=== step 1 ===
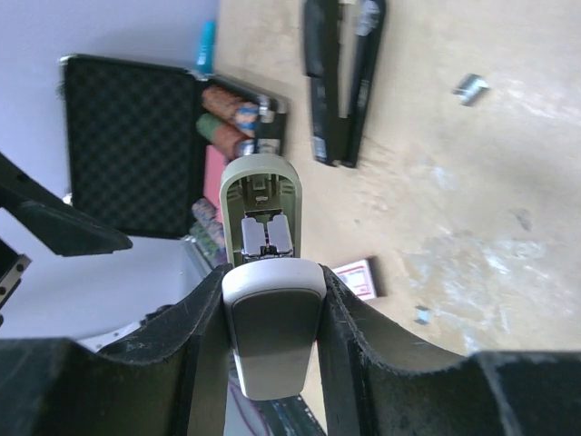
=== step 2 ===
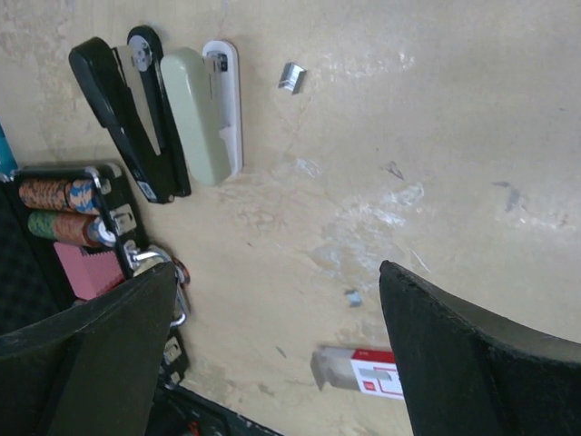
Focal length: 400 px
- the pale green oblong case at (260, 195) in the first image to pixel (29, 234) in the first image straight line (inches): 29.2
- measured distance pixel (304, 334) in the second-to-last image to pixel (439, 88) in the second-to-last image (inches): 9.6
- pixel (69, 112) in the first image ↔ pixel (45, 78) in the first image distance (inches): 2.6
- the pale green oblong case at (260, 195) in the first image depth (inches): 5.7
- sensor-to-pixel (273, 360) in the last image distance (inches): 16.7
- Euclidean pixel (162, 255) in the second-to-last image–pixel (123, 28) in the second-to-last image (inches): 18.2
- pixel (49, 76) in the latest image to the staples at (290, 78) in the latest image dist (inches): 12.5
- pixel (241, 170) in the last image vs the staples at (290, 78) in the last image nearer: staples at (290, 78) in the last image
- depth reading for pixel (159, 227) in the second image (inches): 17.2
